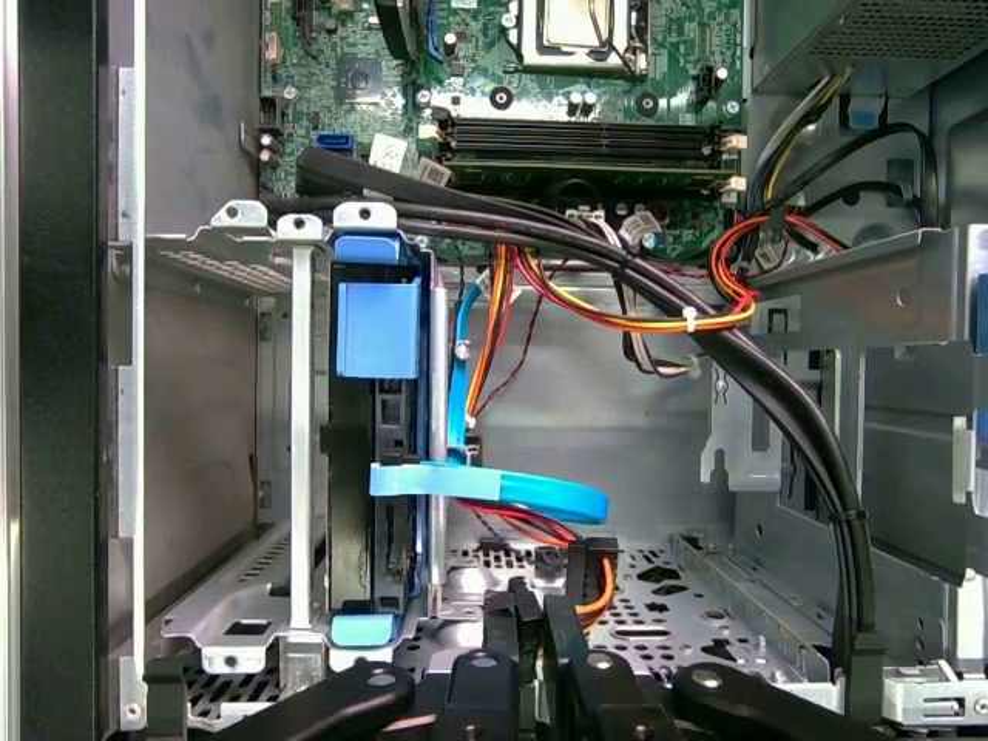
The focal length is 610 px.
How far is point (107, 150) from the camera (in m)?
0.152
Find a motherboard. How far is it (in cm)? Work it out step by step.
Location: (558, 104)
Opposite edges: (260, 131), (741, 131)
Apparent size = 741 - 260 = 481 px
Real size ≈ 23.7 cm
Distance from the camera = focal length × real size / apparent size = 610 × 23.7 / 481 = 30.1 cm
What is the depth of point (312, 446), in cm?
17.4
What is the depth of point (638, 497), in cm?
33.0
